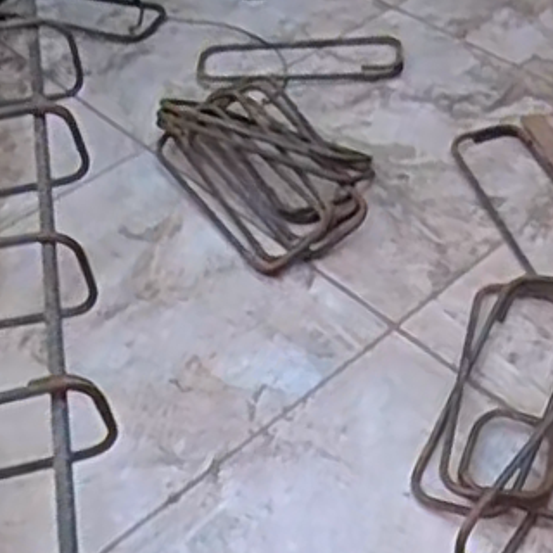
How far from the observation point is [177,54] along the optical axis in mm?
1254

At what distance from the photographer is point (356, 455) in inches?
32.31

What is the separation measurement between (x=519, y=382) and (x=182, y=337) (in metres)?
0.313

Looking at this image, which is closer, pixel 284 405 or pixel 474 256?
pixel 284 405

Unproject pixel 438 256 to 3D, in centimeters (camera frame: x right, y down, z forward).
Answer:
(16.0, -2.0, 97.1)

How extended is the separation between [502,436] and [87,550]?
0.351 m

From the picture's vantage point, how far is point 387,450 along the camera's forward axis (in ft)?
2.685

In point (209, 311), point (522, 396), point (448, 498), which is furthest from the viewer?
point (209, 311)

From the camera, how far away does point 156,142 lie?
1.132 m

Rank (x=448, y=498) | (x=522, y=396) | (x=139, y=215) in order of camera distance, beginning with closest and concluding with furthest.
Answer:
(x=448, y=498), (x=522, y=396), (x=139, y=215)

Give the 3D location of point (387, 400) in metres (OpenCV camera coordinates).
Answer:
(0.097, 0.108, 0.852)

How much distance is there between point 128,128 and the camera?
1.155 metres

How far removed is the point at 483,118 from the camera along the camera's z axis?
3.627ft

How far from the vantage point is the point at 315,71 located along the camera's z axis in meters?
1.182

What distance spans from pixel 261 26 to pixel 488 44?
287 mm

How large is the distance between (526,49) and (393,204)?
12.69 inches

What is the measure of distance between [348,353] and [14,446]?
305 millimetres

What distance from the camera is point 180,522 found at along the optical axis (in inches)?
31.40

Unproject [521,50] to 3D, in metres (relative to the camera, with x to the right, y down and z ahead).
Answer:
(0.298, -0.275, 1.195)

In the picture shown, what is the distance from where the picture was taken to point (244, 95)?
112.7 centimetres

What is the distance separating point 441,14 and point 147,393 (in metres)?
0.666

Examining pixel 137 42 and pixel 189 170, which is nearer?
pixel 189 170

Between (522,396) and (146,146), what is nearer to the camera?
(522,396)
